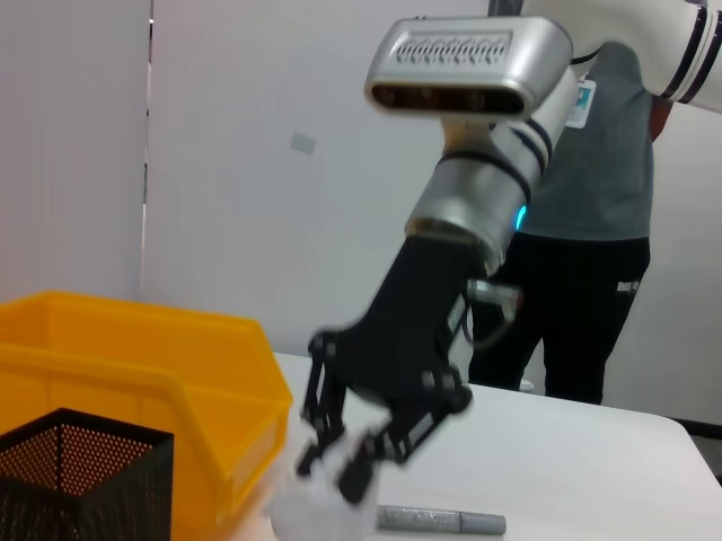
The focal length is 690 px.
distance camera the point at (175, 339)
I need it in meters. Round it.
0.54 m
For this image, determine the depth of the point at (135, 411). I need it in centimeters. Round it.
42 cm
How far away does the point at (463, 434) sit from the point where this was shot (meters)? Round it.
0.66 m
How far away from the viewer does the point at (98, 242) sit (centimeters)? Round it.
76 cm
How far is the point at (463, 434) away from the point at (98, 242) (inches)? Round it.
17 in
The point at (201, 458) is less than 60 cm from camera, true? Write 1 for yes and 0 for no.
1
